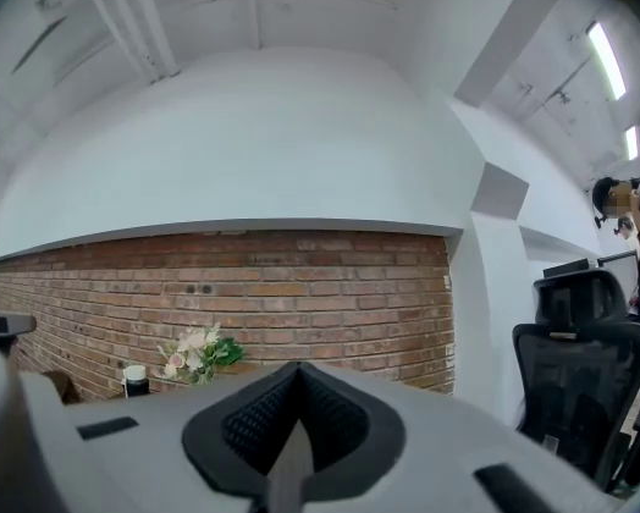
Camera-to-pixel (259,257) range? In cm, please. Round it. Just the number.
70
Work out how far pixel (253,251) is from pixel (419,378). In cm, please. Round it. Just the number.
88
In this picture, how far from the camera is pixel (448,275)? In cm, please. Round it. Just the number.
80
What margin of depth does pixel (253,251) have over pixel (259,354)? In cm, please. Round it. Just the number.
11
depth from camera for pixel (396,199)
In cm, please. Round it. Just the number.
69
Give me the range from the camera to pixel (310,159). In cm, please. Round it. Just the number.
68
